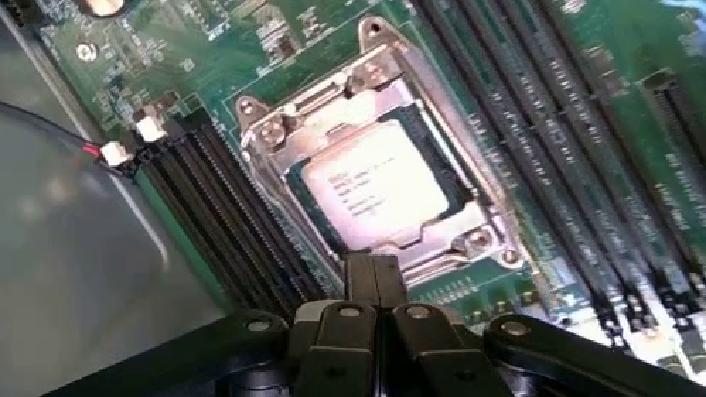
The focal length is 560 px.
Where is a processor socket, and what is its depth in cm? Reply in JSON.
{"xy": [368, 157], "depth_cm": 19.6}
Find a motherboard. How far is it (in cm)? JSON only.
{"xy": [481, 57], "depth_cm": 18.1}
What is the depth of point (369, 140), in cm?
19.4
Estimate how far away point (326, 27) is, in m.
0.195
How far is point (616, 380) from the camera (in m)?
0.086
